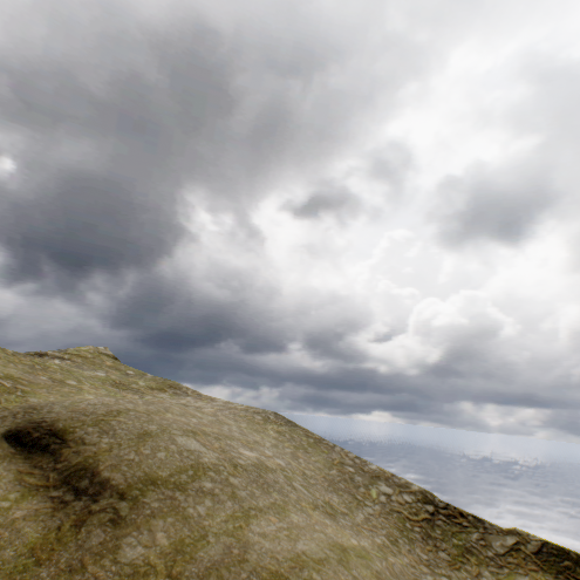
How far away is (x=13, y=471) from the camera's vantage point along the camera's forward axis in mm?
13657

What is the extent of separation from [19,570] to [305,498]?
47.0 ft

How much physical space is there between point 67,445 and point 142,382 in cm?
2669

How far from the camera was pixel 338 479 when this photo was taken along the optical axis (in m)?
27.4

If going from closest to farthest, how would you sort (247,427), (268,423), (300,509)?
(300,509) < (247,427) < (268,423)

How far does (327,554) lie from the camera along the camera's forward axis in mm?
13766

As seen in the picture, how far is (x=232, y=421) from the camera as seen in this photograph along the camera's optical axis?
1168 inches

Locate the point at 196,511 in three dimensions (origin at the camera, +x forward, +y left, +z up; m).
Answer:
(13.54, 3.65, -8.66)

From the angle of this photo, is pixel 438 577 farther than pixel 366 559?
Yes

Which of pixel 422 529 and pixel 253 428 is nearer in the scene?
pixel 422 529

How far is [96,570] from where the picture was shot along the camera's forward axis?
9837 millimetres

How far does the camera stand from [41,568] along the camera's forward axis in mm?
9568

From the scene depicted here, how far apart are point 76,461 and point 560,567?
29.4 m

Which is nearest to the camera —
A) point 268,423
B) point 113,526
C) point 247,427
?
point 113,526

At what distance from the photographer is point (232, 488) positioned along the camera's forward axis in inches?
637

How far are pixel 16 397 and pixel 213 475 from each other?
14990 millimetres

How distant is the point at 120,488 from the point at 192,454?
449 cm

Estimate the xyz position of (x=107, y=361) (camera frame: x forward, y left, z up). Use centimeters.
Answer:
(4684, 2421, -978)

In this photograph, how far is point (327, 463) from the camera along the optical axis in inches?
1171

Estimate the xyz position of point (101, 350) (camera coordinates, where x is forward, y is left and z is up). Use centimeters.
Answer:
(5146, 2742, -921)

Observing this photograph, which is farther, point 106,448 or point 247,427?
point 247,427

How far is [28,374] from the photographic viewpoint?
2797cm

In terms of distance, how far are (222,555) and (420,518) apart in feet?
66.8
